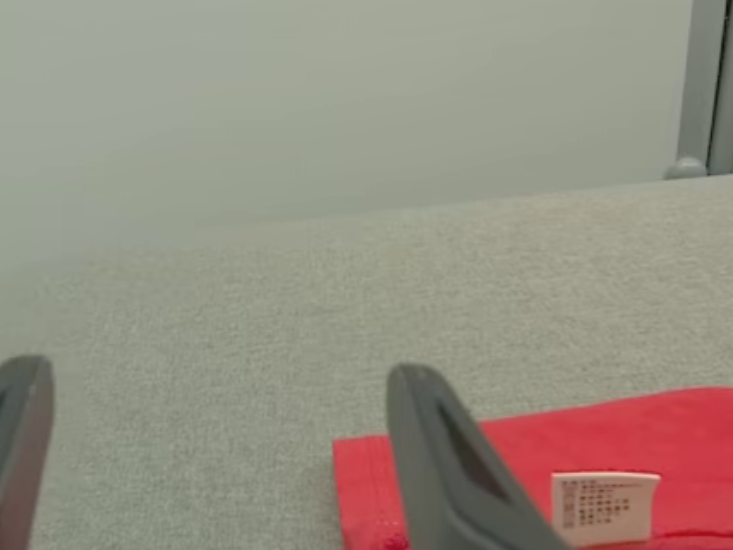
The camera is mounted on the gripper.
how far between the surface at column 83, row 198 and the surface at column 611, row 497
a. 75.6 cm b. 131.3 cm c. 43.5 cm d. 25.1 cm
a. 75.6 cm
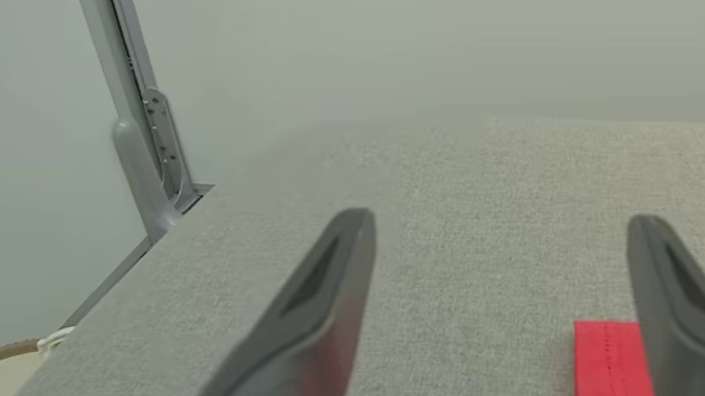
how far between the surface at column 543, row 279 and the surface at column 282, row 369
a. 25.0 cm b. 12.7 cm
a. 25.0 cm
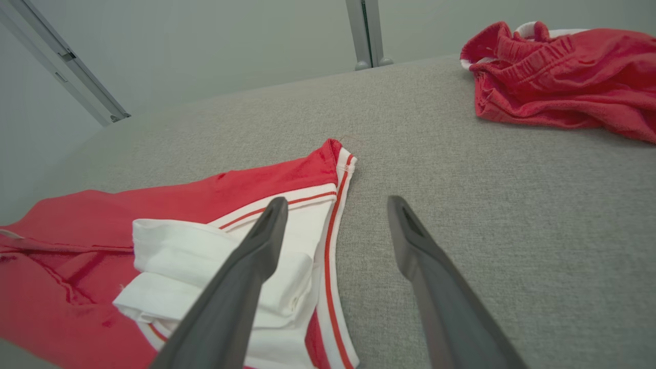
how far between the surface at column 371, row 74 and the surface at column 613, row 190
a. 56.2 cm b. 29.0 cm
b. 29.0 cm
